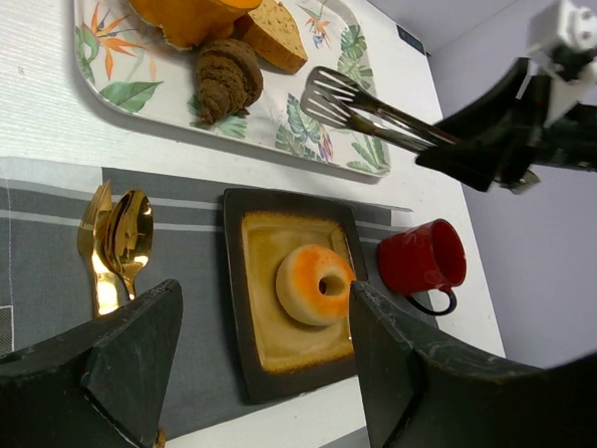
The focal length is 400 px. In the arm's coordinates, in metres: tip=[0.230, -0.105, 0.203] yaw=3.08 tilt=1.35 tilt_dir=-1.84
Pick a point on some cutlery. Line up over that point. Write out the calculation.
Cutlery: pixel (130, 228)
Going straight down, the gripper lands at: (97, 341)
Gap right in the picture ≈ 0.003 m
Gap up in the picture ≈ 0.081 m
Picture right, in the arm's axes = (cos(yaw), sin(yaw)) = (cos(3.08), sin(3.08)) = (-0.998, 0.062)
Picture up, in the arm's axes = (-sin(yaw), cos(yaw)) = (-0.062, -0.998)
Move = gap right · picture right + gap up · picture up = 0.003 · (-0.998, 0.062) + 0.081 · (-0.062, -0.998) = (-0.008, -0.081) m
Goal = tip + move = (0.230, -0.105) + (-0.008, -0.081) = (0.222, -0.186) m
Distance to move = √((-0.008)² + (-0.081)²) = 0.081 m
Lined up before moving (within 0.02 m)? 0.081 ≥ 0.02, so no
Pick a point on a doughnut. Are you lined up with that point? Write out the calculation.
Doughnut: pixel (316, 276)
Going straight down, the gripper lands at: (97, 341)
Gap right in the picture ≈ 0.184 m
Gap up in the picture ≈ 0.076 m
Picture right, in the arm's axes = (cos(yaw), sin(yaw)) = (cos(3.08), sin(3.08)) = (-0.998, 0.062)
Picture up, in the arm's axes = (-sin(yaw), cos(yaw)) = (-0.062, -0.998)
Move = gap right · picture right + gap up · picture up = 0.184 · (-0.998, 0.062) + 0.076 · (-0.062, -0.998) = (-0.188, -0.064) m
Goal = tip + move = (0.230, -0.105) + (-0.188, -0.064) = (0.042, -0.169) m
Distance to move = √((-0.188)² + (-0.064)²) = 0.199 m
Lined up (within 0.02 m)? 0.199 ≥ 0.02, so no
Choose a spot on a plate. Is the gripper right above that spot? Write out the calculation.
Plate: pixel (132, 70)
Going straight down, the gripper lands at: (97, 341)
Gap right in the picture ≈ -0.012 m, after correcting for the viewing angle (in raw pixels, the point is right of the landing spot)
Gap up in the picture ≈ 0.242 m
Picture right, in the arm's axes = (cos(yaw), sin(yaw)) = (cos(3.08), sin(3.08)) = (-0.998, 0.062)
Picture up, in the arm's axes = (-sin(yaw), cos(yaw)) = (-0.062, -0.998)
Move = gap right · picture right + gap up · picture up = -0.012 · (-0.998, 0.062) + 0.242 · (-0.062, -0.998) = (-0.003, -0.242) m
Goal = tip + move = (0.230, -0.105) + (-0.003, -0.242) = (0.227, -0.347) m
Distance to move = √((-0.003)² + (-0.242)²) = 0.242 m
Lined up (within 0.02 m)? 0.242 ≥ 0.02, so no
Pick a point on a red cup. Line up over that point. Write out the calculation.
Red cup: pixel (422, 258)
Going straight down, the gripper lands at: (97, 341)
Gap right in the picture ≈ 0.344 m
Gap up in the picture ≈ 0.126 m
Picture right, in the arm's axes = (cos(yaw), sin(yaw)) = (cos(3.08), sin(3.08)) = (-0.998, 0.062)
Picture up, in the arm's axes = (-sin(yaw), cos(yaw)) = (-0.062, -0.998)
Move = gap right · picture right + gap up · picture up = 0.344 · (-0.998, 0.062) + 0.126 · (-0.062, -0.998) = (-0.351, -0.104) m
Goal = tip + move = (0.230, -0.105) + (-0.351, -0.104) = (-0.121, -0.209) m
Distance to move = √((-0.351)² + (-0.104)²) = 0.366 m
Lined up before moving (within 0.02 m)? 0.366 ≥ 0.02, so no
